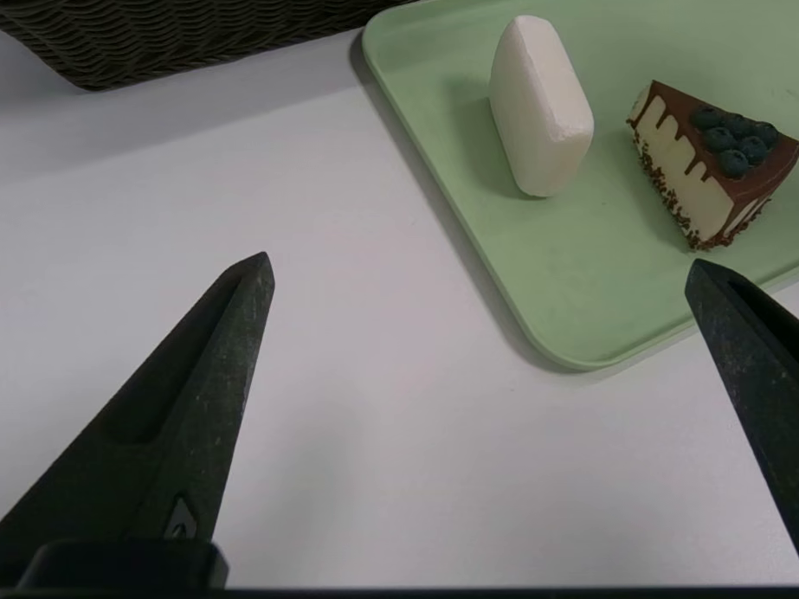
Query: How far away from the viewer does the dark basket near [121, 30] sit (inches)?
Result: 11.3 in
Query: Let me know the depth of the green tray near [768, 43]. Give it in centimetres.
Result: 40.8 cm
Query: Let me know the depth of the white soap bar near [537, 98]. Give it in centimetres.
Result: 28.1 cm
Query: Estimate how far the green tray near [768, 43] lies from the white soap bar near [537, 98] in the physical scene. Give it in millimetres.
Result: 247 mm
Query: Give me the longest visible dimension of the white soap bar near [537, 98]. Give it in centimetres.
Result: 9.3 cm
